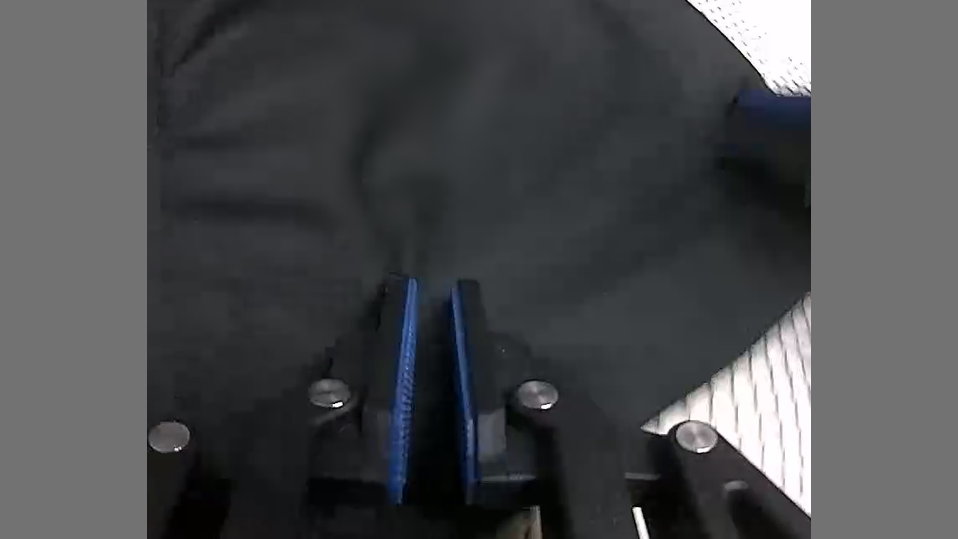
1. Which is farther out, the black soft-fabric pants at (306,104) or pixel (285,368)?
The black soft-fabric pants at (306,104)
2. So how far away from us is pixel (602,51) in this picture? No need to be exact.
Approximately 175 mm
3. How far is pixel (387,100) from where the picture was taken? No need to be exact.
Approximately 140 mm
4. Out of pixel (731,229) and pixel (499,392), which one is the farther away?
Pixel (731,229)
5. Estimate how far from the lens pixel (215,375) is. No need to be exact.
Approximately 101 mm
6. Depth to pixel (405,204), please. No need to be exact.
Approximately 131 mm
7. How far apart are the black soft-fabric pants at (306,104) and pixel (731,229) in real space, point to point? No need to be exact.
Approximately 140 mm
